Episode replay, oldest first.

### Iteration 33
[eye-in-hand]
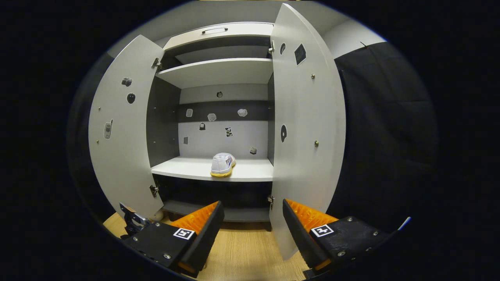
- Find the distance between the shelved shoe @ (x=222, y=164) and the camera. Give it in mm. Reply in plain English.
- The camera is 345 millimetres from the shelved shoe @ (x=222, y=164).
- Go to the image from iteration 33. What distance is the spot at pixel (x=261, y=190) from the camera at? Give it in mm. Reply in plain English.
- Its depth is about 597 millimetres.
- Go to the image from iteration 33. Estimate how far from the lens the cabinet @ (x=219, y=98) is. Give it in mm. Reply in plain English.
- I'd say 607 millimetres.

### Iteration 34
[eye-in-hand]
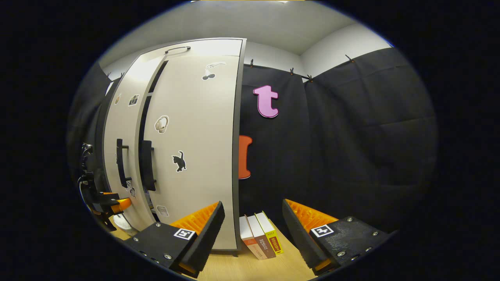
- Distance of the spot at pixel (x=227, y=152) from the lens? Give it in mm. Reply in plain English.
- Roughly 315 millimetres from the viewpoint.
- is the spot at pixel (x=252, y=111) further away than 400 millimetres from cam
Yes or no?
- Yes.

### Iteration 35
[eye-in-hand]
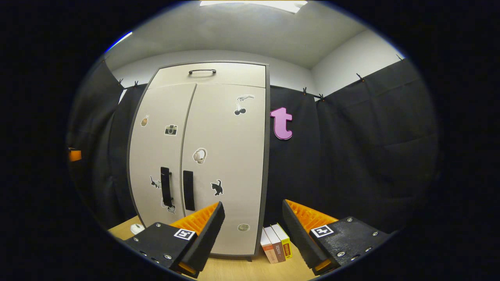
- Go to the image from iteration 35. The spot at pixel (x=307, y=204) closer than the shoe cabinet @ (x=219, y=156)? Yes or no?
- No.
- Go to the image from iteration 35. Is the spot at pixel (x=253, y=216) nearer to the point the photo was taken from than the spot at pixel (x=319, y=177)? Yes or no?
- Yes.
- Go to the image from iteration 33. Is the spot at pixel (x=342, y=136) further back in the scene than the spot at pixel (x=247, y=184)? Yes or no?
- No.
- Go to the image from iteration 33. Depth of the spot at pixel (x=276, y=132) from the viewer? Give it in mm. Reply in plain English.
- Roughly 323 millimetres.
